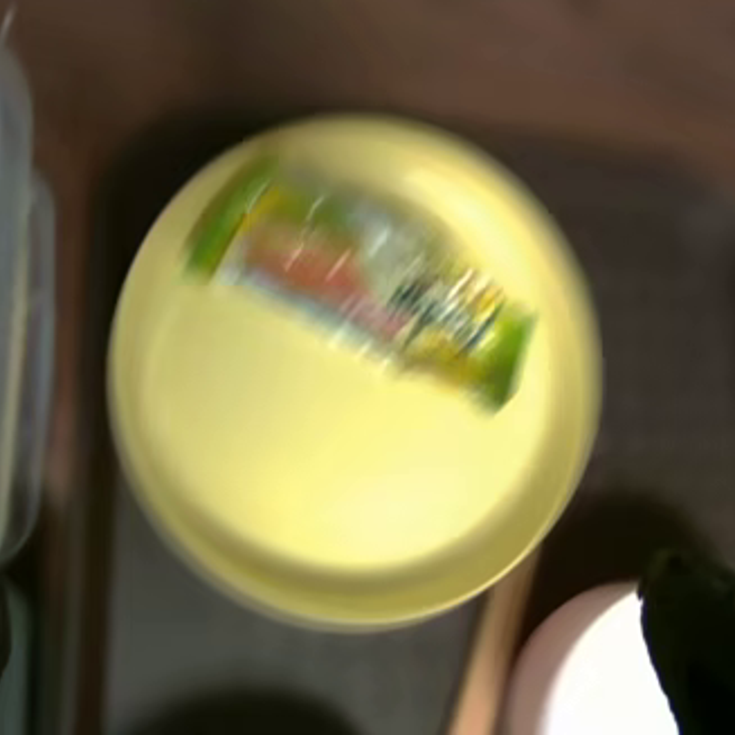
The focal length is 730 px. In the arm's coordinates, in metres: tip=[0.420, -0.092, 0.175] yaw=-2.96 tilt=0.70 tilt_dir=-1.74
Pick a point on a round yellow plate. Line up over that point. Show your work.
Round yellow plate: pixel (347, 491)
Where the gripper would land: (182, 515)
Offset right in the picture ≈ 0.063 m
Offset up in the picture ≈ 0.009 m
Picture right, in the arm's axes = (cos(yaw), sin(yaw)) = (cos(-2.96), sin(-2.96)) = (-0.984, -0.181)
Picture up, in the arm's axes = (-sin(yaw), cos(yaw)) = (0.181, -0.984)
Move = offset right × picture right + offset up × picture up = 0.063 × (-0.984, -0.181) + 0.009 × (0.181, -0.984) = (-0.060, -0.020) m
Goal = tip + move = (0.420, -0.092) + (-0.060, -0.020) = (0.360, -0.112) m
Distance to move = √((-0.060)² + (-0.020)²) = 0.063 m
Already lined up (within 0.02 m)? 0.063 ≥ 0.02, so no
